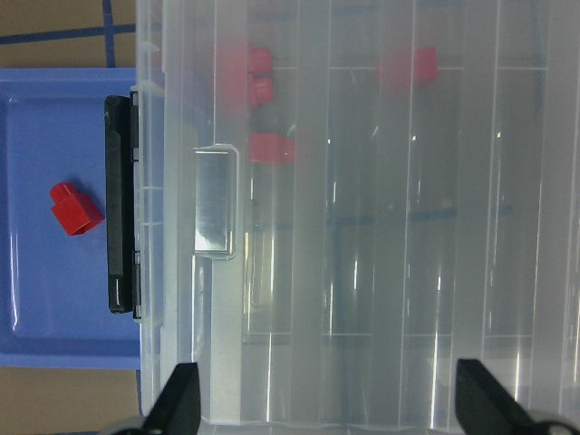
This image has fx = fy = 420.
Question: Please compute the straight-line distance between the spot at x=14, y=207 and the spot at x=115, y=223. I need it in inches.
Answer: 9.2 inches

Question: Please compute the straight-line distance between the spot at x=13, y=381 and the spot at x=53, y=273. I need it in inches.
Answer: 5.5 inches

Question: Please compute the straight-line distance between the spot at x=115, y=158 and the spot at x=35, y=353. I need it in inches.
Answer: 11.1 inches

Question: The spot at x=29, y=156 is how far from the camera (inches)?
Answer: 19.0 inches

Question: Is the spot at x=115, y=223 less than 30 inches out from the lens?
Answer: Yes

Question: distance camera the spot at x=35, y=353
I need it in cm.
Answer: 47.1 centimeters

